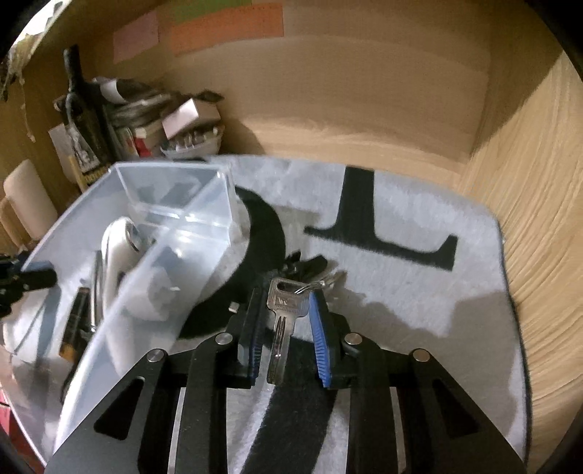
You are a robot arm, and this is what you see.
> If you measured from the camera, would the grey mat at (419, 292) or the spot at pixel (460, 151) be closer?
the grey mat at (419, 292)
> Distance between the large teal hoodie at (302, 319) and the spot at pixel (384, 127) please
not in the image
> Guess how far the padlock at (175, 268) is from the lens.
padlock not found
